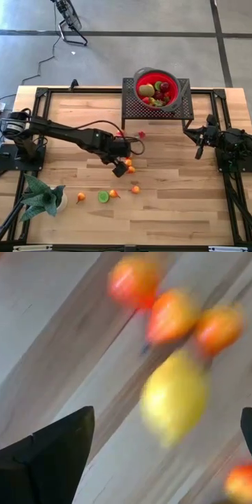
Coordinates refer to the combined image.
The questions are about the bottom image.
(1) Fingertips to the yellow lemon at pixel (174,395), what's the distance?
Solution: Around 3.7 cm to the yellow lemon at pixel (174,395).
